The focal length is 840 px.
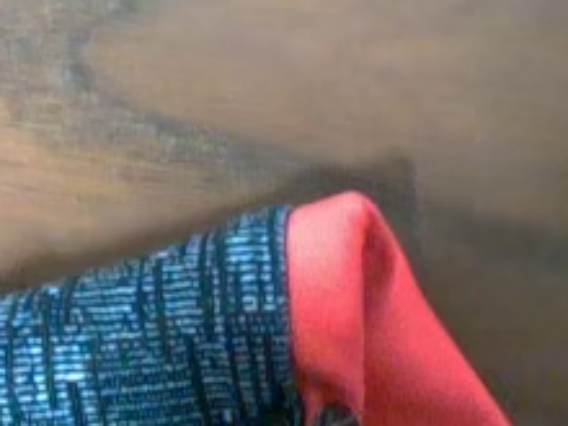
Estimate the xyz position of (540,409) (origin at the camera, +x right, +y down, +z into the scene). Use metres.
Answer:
(0.032, 0.024, 0.105)

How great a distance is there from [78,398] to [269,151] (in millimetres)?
40

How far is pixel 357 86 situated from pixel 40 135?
45 millimetres

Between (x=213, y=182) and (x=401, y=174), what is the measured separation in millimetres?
25

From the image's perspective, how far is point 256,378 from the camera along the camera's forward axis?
0.340ft

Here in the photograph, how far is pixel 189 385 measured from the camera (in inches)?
4.12

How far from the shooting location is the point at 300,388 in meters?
0.103

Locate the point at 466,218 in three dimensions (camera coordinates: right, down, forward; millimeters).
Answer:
(24, 1, 110)

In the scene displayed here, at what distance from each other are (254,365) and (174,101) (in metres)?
0.038

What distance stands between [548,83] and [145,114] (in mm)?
56

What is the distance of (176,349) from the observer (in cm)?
10.5

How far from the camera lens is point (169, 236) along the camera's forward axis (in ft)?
0.371

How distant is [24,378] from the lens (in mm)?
106

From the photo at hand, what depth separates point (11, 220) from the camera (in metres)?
0.115

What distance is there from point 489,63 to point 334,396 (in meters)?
0.050

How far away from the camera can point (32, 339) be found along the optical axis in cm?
10.7

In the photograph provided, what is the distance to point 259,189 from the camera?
0.113m

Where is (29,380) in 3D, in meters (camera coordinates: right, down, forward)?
(-0.032, 0.021, 0.106)
